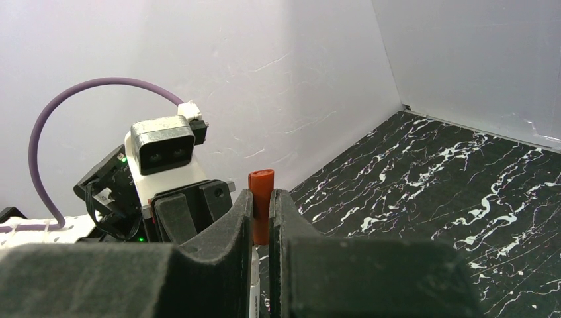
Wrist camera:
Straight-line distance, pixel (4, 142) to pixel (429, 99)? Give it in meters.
roughly 1.000 meters
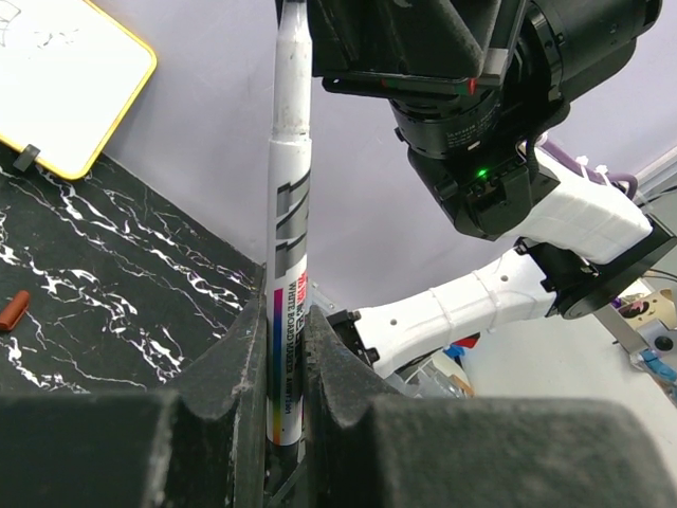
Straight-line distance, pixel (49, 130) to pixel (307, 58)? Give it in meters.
roughly 0.498 meters
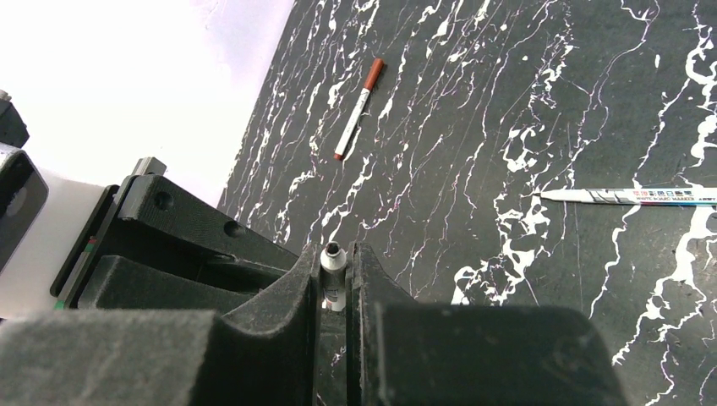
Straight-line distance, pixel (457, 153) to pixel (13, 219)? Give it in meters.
roughly 0.330 meters
